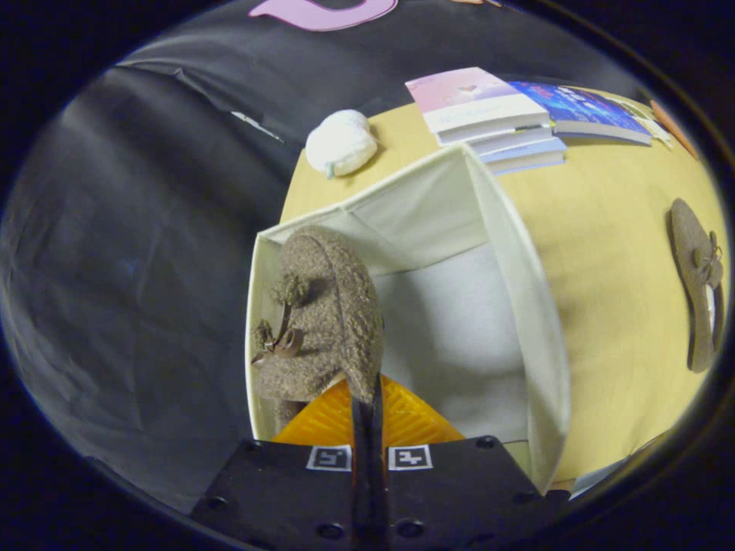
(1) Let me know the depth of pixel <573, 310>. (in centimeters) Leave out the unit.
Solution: 20.1
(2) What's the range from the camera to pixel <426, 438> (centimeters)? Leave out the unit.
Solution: 7.4
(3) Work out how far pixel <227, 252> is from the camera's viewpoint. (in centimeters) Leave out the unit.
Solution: 52.7
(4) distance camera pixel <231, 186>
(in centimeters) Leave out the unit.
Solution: 53.9
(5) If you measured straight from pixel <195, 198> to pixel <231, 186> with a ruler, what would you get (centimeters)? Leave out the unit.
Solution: 11.5
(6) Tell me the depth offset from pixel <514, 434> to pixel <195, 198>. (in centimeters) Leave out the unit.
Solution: 26.9
